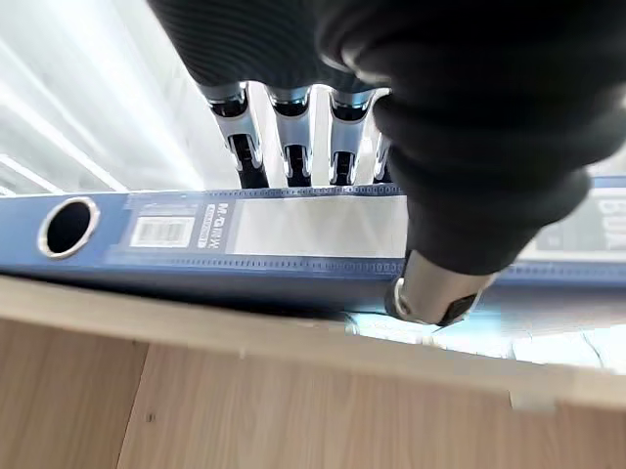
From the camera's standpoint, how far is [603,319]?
122 mm

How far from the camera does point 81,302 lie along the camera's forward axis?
0.470ft

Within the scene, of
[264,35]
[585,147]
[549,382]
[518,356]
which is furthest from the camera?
[518,356]

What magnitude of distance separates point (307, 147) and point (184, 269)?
3.03 inches

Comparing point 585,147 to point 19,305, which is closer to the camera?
point 585,147

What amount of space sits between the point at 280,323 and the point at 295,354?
0.069 feet

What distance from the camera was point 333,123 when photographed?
0.431ft

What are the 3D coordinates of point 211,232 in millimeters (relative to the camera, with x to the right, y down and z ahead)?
(-42, -8, 118)

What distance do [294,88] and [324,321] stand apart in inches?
4.52

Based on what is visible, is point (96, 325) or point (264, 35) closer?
point (264, 35)

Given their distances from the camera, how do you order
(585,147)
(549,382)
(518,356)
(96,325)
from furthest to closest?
(518,356) → (96,325) → (549,382) → (585,147)

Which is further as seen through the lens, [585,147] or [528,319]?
[528,319]

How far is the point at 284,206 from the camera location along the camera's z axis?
0.124 metres

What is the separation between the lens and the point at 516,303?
10.6 centimetres

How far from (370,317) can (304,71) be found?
0.112 meters

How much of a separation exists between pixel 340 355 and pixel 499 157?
9.4 cm

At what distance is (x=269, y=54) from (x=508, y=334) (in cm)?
16.9

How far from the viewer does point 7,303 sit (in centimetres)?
15.5

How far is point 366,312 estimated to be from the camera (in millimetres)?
149

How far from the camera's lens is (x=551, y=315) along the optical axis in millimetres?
119

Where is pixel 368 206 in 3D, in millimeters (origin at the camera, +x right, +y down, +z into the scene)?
(19, -18, 119)

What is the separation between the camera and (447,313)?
0.087m

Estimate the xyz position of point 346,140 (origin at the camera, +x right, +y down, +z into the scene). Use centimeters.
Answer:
(1.2, -5.1, 13.9)
